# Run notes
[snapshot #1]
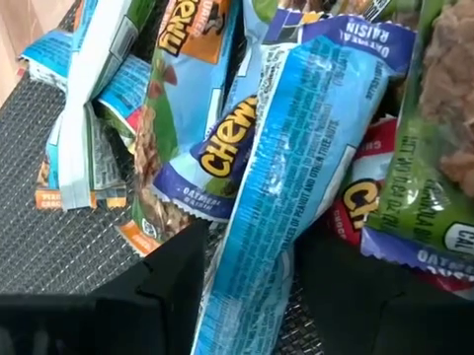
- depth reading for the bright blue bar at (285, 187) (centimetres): 8.5
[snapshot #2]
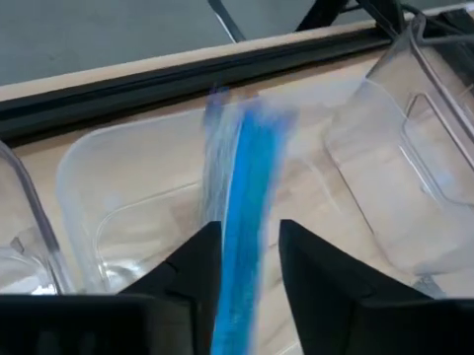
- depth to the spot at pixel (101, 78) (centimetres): 20.4
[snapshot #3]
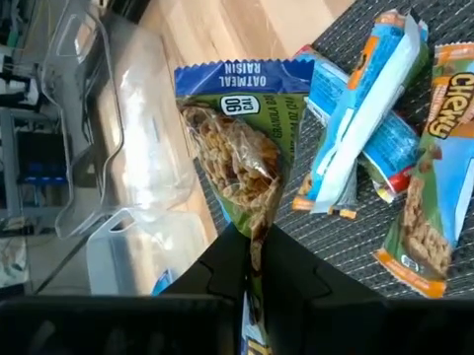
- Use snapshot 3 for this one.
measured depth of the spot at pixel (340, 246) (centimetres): 22.9
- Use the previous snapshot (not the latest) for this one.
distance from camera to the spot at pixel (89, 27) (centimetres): 109.5
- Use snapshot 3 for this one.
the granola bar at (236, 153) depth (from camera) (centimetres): 8.9
